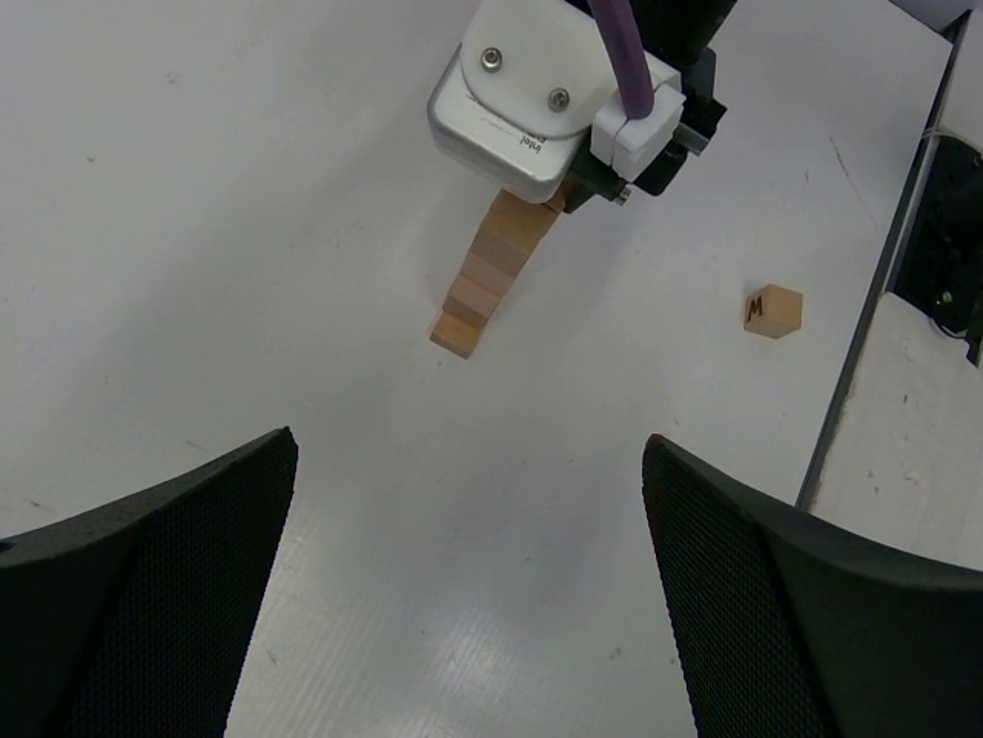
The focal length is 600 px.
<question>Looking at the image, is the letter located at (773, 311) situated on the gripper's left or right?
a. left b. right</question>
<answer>b</answer>
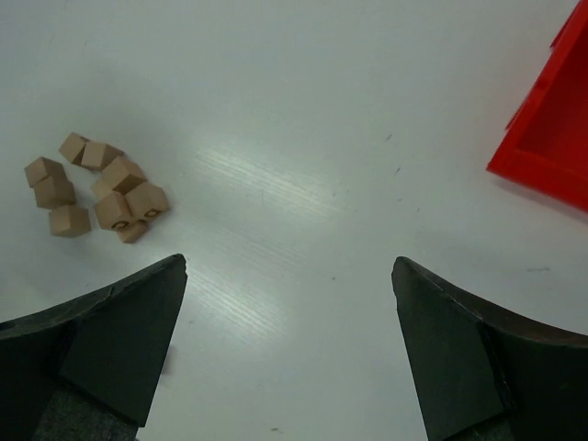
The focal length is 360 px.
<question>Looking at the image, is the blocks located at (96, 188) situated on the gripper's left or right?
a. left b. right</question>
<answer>a</answer>
